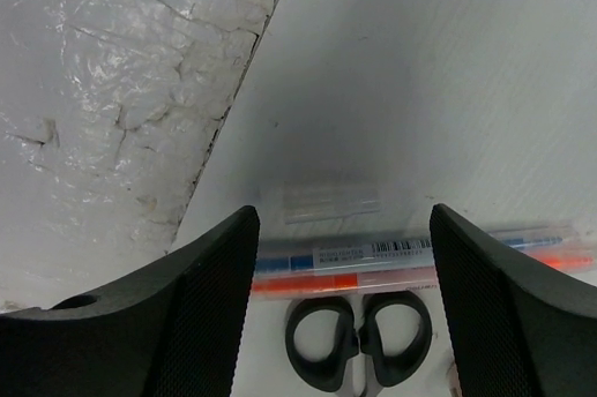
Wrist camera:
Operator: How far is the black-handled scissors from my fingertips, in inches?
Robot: 3.4 inches
